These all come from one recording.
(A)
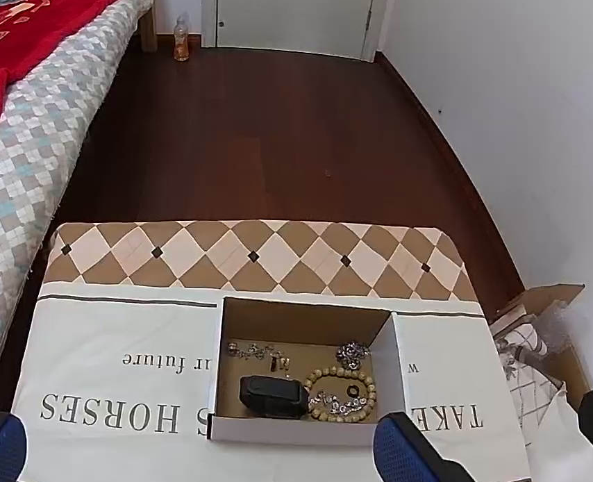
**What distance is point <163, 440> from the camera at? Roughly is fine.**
36 cm

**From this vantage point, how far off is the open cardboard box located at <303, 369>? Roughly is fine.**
44 cm

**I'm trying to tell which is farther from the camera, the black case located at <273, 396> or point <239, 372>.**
Point <239, 372>

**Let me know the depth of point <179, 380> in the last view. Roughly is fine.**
40 cm

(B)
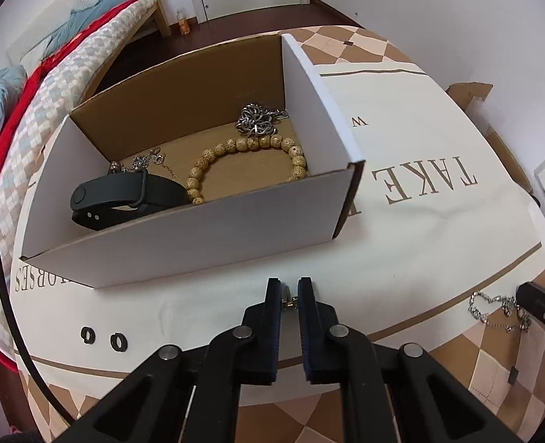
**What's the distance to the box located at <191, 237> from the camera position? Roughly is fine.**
9 cm

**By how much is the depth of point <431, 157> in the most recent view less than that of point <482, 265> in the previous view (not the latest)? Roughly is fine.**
113 cm

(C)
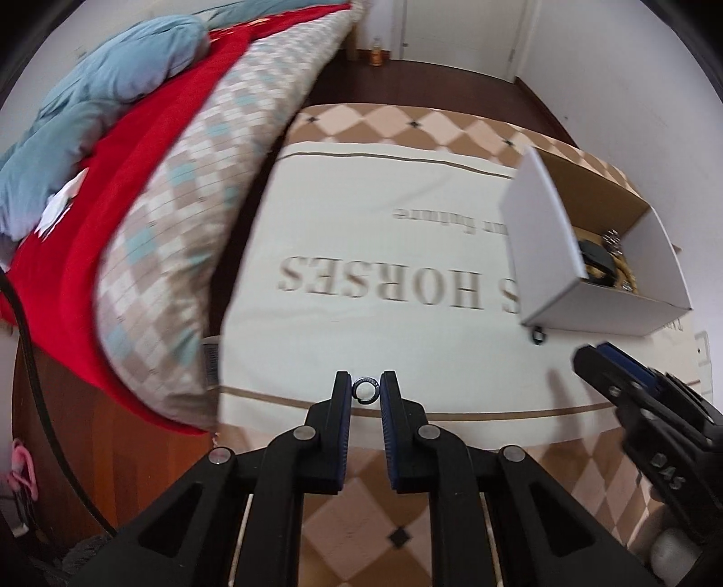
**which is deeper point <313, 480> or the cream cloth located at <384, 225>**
The cream cloth located at <384, 225>

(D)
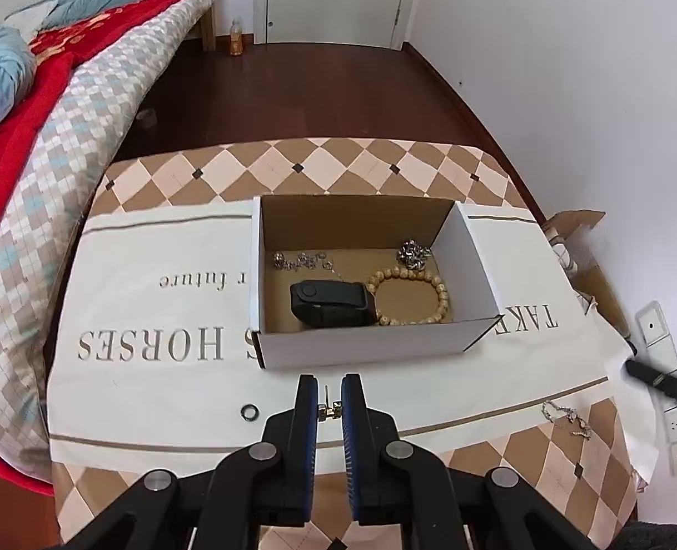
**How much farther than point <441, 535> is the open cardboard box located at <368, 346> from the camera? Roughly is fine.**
20 cm

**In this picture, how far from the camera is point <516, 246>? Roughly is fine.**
37 cm

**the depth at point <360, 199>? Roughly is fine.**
28 cm

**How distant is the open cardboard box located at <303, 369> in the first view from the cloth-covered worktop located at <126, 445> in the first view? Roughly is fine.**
20 cm

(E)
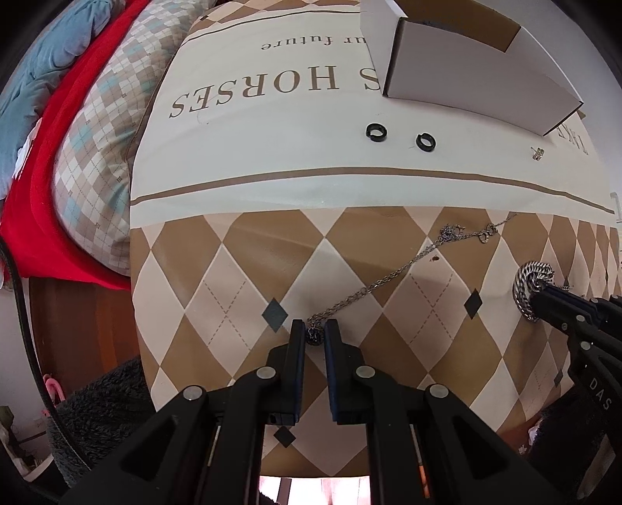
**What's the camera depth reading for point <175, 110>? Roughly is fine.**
15 cm

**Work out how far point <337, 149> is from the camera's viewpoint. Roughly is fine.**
13 cm

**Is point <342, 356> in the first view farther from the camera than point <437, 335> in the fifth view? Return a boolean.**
True

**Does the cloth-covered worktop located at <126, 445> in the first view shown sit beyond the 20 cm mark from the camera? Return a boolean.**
True

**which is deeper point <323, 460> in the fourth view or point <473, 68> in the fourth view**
Point <473, 68> in the fourth view

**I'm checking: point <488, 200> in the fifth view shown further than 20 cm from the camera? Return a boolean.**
False

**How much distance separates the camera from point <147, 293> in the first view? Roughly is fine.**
47 cm

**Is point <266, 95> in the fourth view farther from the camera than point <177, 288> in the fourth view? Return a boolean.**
True

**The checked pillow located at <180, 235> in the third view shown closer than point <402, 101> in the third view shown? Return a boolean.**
True

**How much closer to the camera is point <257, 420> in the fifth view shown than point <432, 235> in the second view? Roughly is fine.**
8 cm

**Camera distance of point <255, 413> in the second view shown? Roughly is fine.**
10 cm

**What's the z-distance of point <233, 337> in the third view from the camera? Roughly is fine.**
17 cm

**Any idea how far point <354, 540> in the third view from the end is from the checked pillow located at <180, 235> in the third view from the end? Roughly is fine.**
28 cm

